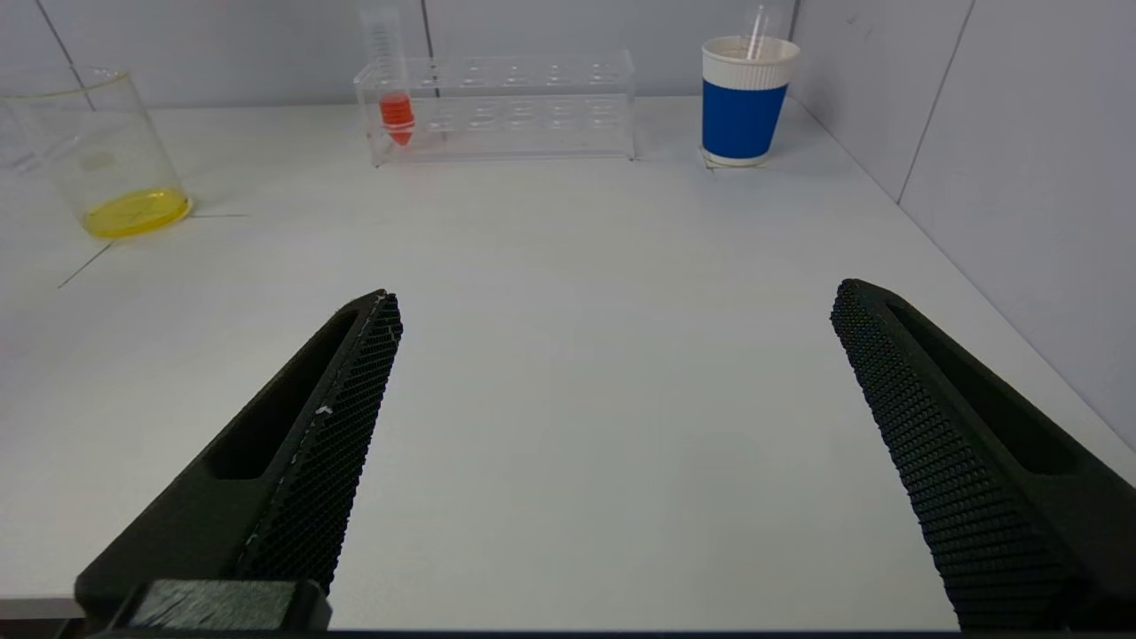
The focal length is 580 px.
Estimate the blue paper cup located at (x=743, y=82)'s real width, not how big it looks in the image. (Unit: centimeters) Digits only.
6
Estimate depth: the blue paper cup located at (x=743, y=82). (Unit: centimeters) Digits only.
45
